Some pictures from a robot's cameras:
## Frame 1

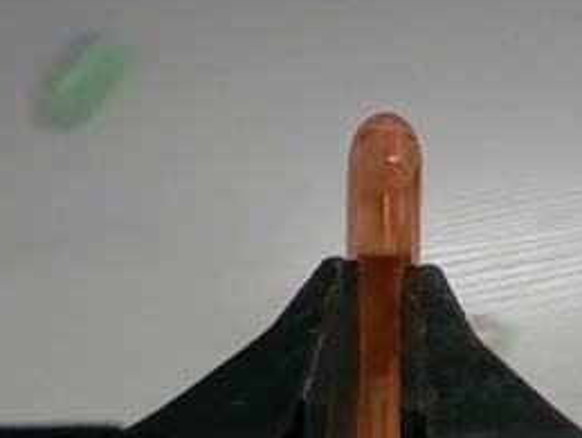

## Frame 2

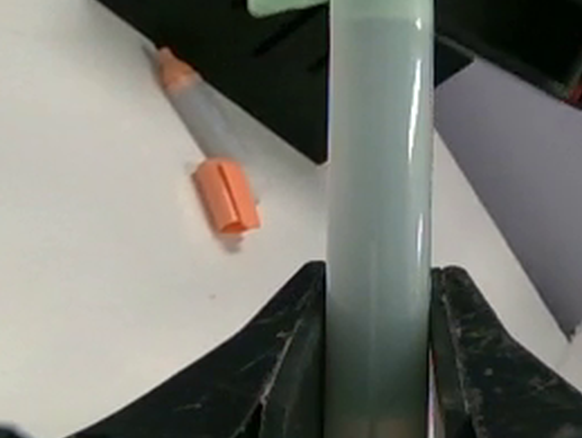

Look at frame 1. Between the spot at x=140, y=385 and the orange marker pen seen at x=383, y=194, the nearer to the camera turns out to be the orange marker pen seen at x=383, y=194.
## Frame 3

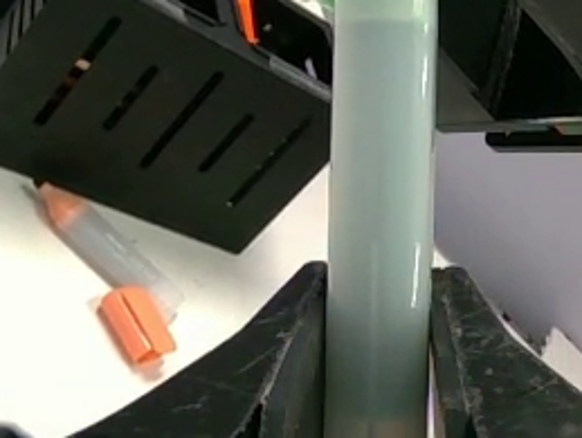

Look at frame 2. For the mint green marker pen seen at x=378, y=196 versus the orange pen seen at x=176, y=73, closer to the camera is the mint green marker pen.
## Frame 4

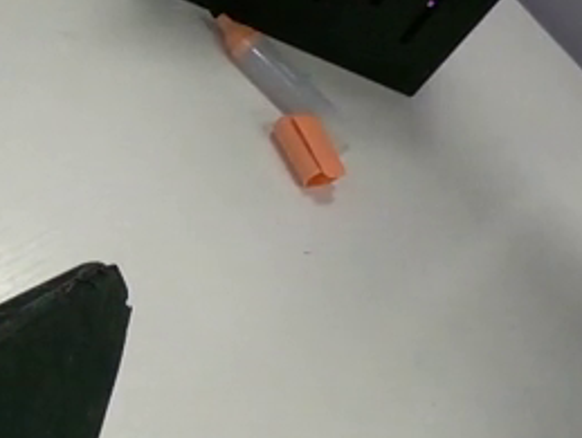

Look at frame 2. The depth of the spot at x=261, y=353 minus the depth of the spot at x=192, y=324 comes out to -31 centimeters.
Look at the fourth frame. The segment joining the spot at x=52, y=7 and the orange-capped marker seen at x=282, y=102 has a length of 12 centimeters.
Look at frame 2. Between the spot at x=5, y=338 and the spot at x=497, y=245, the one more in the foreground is the spot at x=5, y=338.
